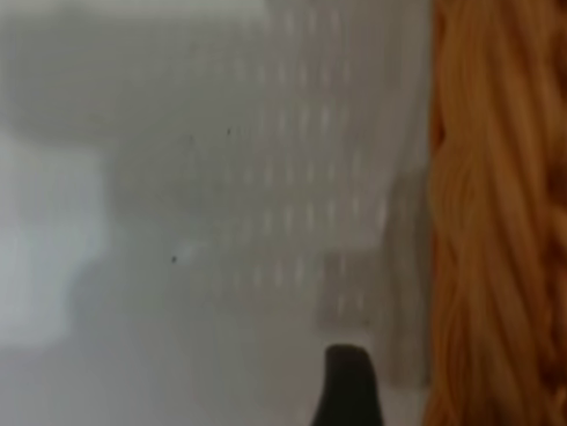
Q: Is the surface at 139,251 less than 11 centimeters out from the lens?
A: No.
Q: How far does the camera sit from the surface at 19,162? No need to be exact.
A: 18 centimeters.
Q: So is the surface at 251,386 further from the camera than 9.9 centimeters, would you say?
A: Yes.
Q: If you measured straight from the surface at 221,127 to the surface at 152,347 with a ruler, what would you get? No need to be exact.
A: 6 centimeters.
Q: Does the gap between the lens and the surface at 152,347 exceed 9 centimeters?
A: Yes.
